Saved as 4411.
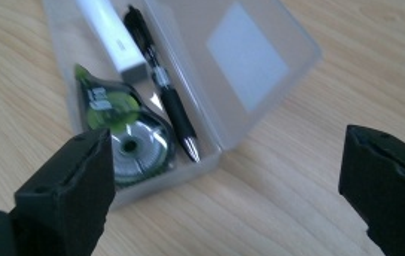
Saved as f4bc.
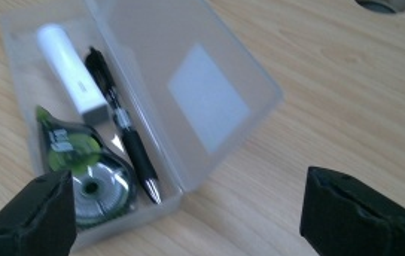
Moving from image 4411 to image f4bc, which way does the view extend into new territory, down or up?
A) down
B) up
B)
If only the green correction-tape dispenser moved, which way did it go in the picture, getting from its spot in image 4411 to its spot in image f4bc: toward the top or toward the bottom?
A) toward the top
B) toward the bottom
B)
